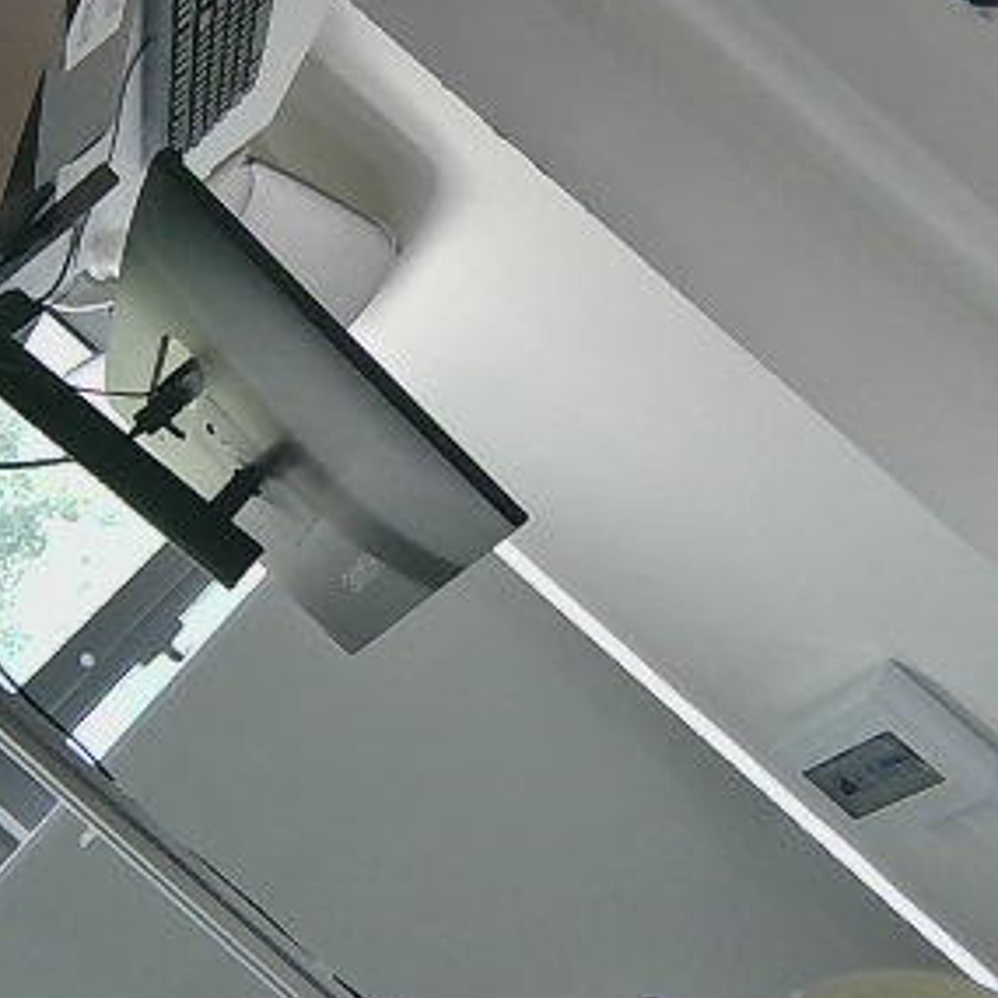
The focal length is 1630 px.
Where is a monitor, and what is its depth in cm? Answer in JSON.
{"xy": [267, 407], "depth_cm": 110.4}
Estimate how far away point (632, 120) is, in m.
2.44
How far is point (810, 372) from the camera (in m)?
2.36
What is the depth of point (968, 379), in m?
2.43
